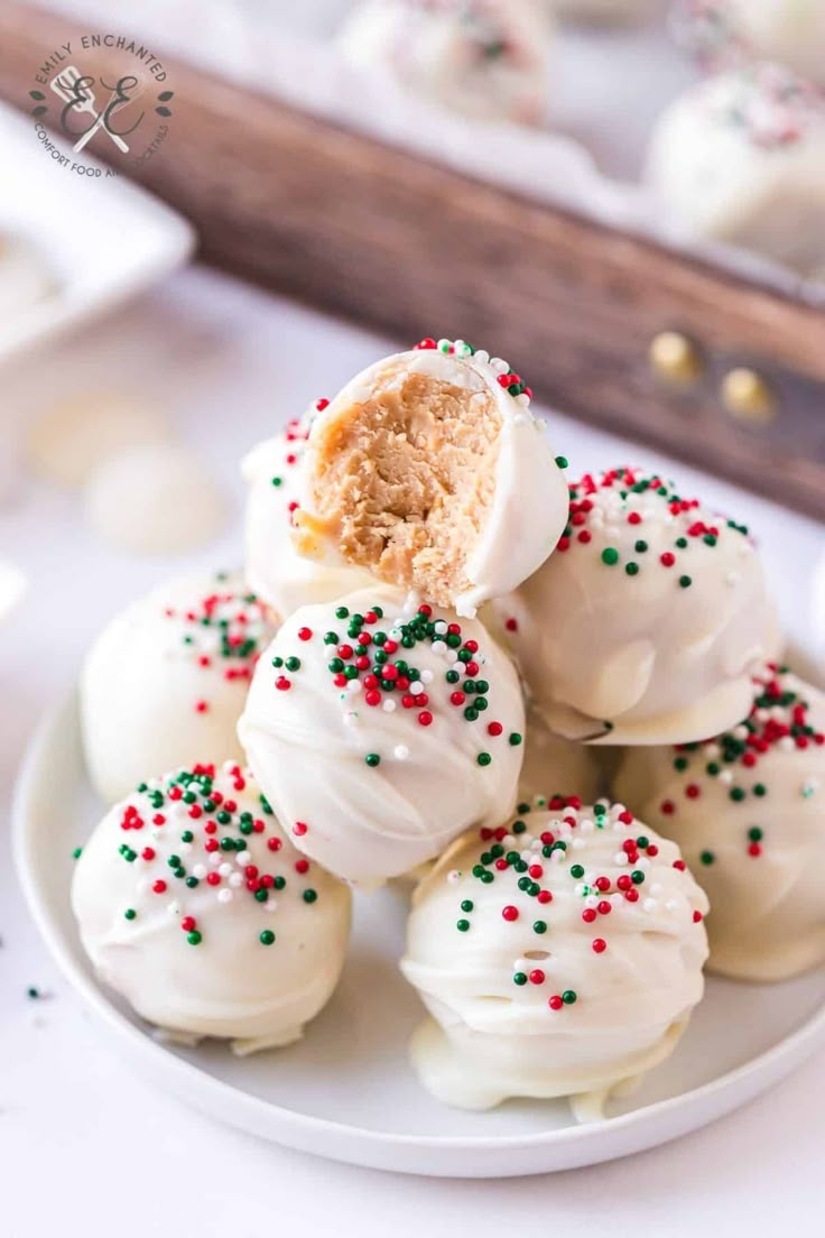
**Grasp planning: width of the bitten truffle ball at (x=434, y=476)?**
0.030 meters

**Verify: width of the white chocolate truffle at (x=554, y=959) > 0.05 meters? Yes or no?**
no

**what depth is the white chocolate truffle at (x=554, y=959) at**
0.256 meters

